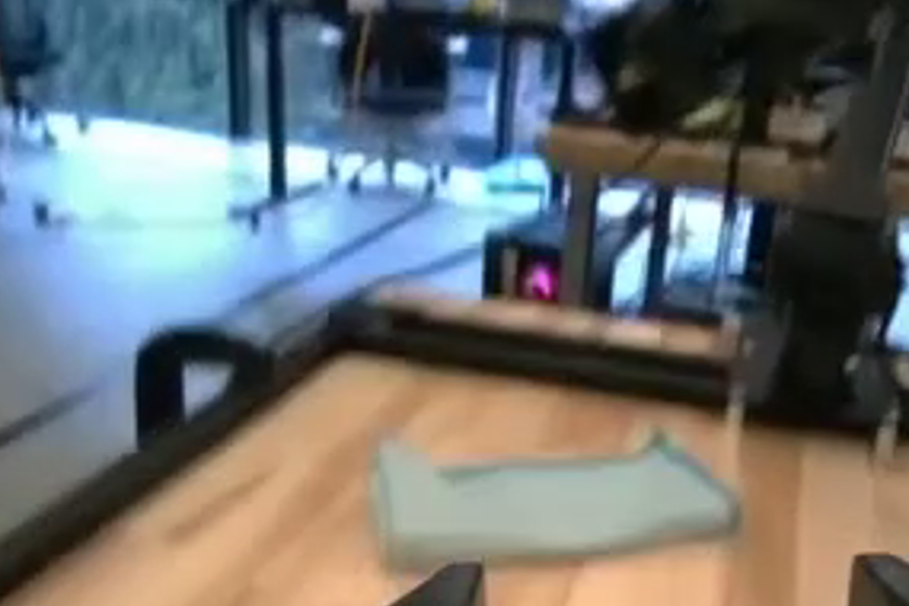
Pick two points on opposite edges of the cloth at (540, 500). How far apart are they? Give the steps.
Actual size ≈ 20.7 cm
Endpoints: (375, 504), (735, 496)
Size in pixels = sqrt((735 - 375)^2 + (504 - 496)^2) = 360 px
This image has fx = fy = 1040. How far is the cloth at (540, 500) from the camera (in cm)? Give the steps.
Depth = focal length * actual size / size in pixels = 1040 * 20.7 / 360 = 59.8 cm
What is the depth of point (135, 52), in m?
4.518
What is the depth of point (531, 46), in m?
4.069
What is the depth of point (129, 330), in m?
2.985
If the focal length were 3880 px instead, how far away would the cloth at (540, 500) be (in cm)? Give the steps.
Depth = focal length * actual size / size in pixels = 3880 * 20.7 / 360 = 223.1 cm
